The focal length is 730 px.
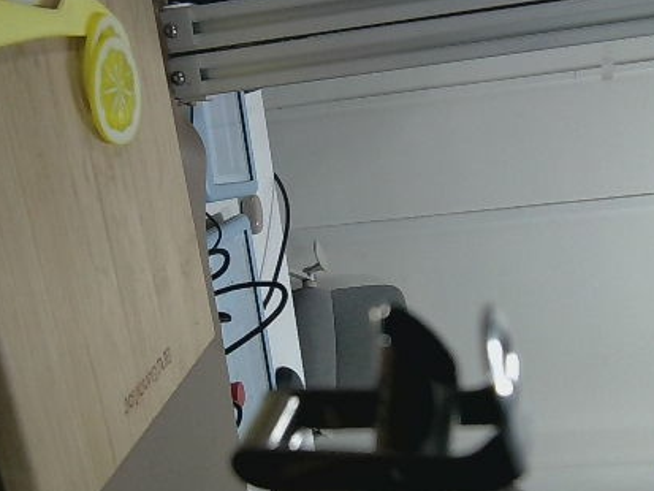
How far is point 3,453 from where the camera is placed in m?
0.300

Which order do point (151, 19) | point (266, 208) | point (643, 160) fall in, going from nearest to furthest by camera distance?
point (151, 19), point (266, 208), point (643, 160)

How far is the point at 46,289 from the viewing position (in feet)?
1.062

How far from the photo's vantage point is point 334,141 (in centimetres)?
247.1

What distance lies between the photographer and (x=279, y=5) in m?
0.506

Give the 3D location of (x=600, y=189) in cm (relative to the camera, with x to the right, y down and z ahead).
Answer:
(88.3, -18.1, 236.9)

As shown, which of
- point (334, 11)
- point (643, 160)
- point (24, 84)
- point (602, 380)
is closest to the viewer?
point (24, 84)

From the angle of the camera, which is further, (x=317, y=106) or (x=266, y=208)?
(x=317, y=106)

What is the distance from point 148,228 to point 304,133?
6.817 ft

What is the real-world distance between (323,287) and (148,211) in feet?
6.546

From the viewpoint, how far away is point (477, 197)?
2436mm

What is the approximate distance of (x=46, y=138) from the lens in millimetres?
334

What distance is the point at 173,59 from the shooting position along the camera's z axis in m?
0.523

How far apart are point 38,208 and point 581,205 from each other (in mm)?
2280

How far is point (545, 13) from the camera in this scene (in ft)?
1.578

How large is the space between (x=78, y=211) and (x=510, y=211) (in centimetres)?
220.0

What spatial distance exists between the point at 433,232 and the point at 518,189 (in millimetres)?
313

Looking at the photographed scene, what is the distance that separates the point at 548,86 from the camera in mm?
2321

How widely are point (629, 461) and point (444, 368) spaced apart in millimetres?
2656

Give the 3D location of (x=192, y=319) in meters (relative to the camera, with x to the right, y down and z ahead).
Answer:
(-0.091, 0.050, 0.494)

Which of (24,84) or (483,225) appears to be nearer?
(24,84)

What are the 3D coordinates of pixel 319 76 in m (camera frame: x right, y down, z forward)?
(-0.006, -0.120, 0.519)

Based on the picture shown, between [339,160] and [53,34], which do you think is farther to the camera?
[339,160]
